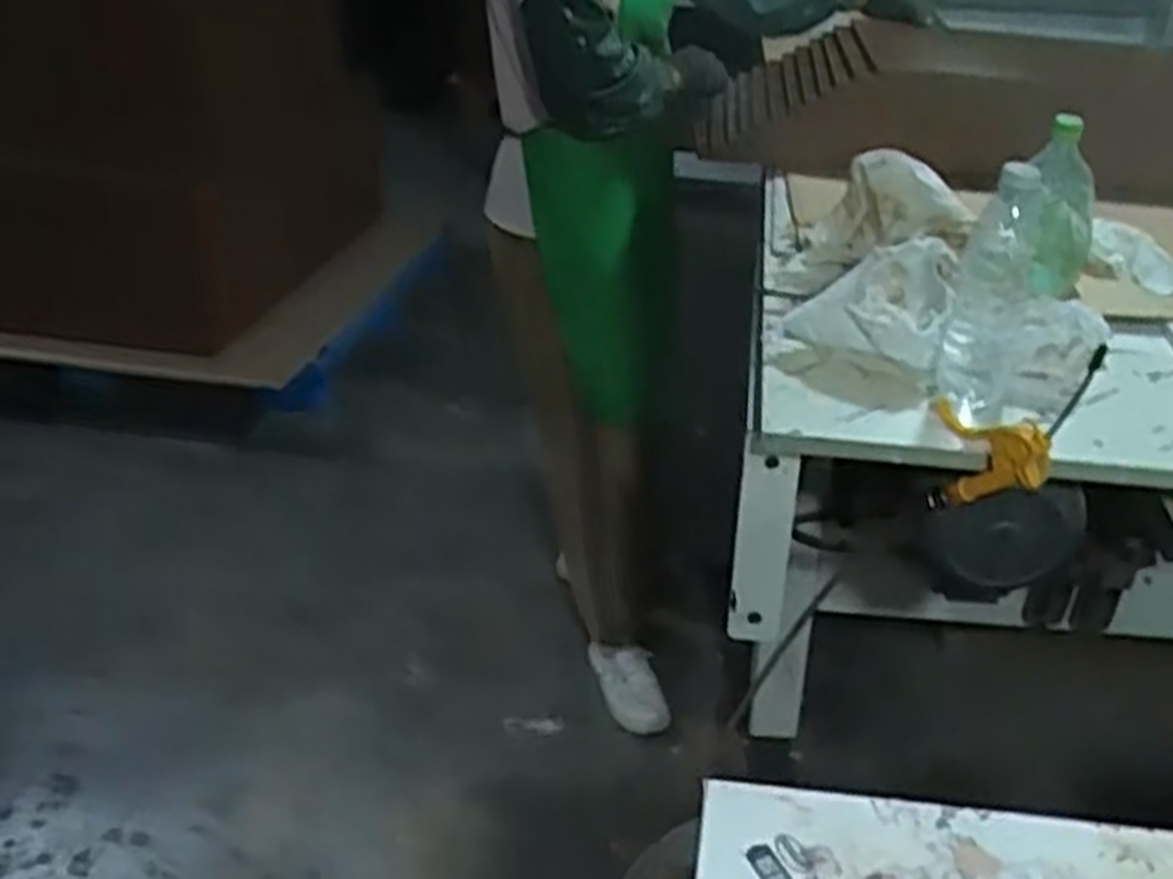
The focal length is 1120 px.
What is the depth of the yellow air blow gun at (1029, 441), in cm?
95.2
